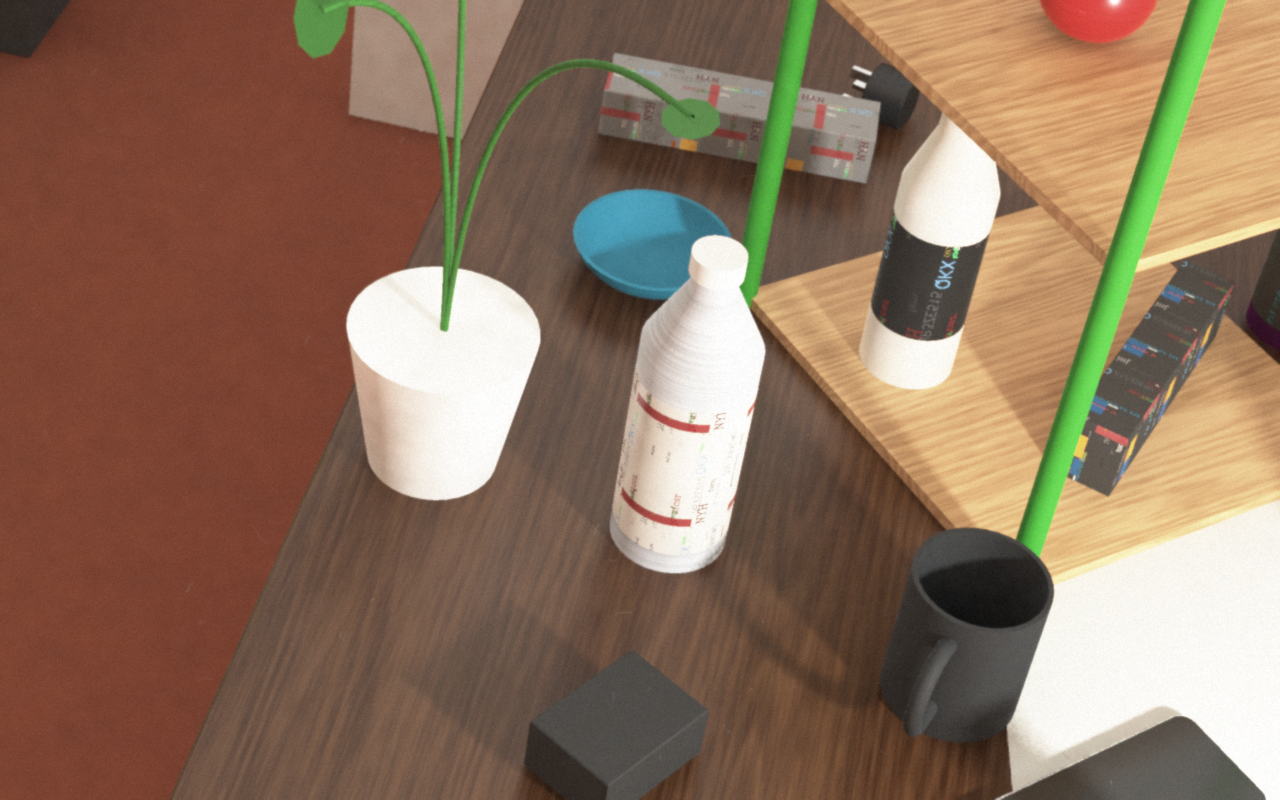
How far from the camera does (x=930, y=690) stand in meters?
1.29

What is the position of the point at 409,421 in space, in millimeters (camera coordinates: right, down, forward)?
(-129, 12, 1388)

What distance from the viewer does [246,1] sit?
3018mm

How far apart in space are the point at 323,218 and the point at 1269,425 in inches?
54.80

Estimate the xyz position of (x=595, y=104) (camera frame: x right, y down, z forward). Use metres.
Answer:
(-0.032, -0.210, 1.755)

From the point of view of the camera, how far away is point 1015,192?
1741 millimetres

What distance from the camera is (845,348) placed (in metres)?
1.58

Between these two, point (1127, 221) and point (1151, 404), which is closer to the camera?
point (1127, 221)

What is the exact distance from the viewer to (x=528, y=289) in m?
1.59

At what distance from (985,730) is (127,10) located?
1.92m

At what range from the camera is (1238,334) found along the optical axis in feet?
5.37

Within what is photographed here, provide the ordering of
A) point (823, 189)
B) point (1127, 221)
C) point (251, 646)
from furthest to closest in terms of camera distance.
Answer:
point (823, 189) → point (251, 646) → point (1127, 221)

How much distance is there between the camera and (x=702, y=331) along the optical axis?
1318 millimetres

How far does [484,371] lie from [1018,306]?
0.42 meters

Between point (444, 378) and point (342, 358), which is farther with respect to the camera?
point (342, 358)

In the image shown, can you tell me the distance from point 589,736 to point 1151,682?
341mm

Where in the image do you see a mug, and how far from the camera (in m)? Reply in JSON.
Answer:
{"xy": [958, 658], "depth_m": 1.309}

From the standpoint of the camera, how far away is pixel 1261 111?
139.3cm
